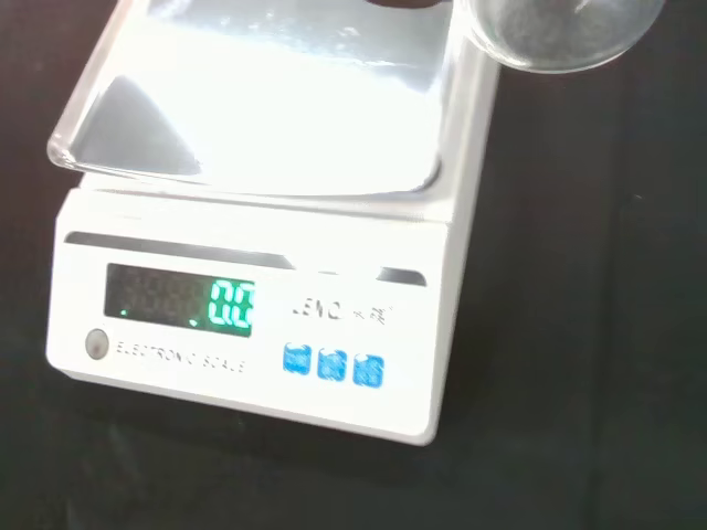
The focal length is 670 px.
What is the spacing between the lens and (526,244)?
0.331 m

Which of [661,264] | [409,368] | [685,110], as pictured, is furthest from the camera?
[685,110]

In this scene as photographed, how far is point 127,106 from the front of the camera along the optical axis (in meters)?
0.328

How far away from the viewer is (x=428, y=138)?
0.294m

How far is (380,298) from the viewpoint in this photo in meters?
0.284

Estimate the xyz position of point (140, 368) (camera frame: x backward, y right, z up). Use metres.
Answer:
(-0.316, -0.100, -0.048)

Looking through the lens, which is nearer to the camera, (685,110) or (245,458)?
(245,458)

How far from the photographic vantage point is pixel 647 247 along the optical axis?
319 mm

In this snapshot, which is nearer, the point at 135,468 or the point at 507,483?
the point at 507,483

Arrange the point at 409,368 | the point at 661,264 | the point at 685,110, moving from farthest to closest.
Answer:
the point at 685,110, the point at 661,264, the point at 409,368

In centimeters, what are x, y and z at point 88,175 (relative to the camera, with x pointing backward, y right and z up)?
(-33.1, -13.0, 4.4)

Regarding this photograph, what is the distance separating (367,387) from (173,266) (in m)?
0.106

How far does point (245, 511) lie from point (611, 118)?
0.874 feet

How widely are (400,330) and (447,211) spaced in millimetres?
56

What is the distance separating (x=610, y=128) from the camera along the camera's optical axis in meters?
0.354

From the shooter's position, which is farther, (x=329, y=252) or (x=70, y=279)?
(x=70, y=279)

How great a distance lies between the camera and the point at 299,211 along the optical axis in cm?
30.2

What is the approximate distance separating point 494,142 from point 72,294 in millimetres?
228

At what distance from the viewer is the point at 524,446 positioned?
287 millimetres

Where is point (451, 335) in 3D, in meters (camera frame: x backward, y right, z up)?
(-0.314, 0.044, -0.032)

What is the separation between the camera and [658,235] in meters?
0.320

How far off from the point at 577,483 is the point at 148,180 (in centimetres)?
22.6

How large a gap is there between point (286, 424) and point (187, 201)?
0.373 ft
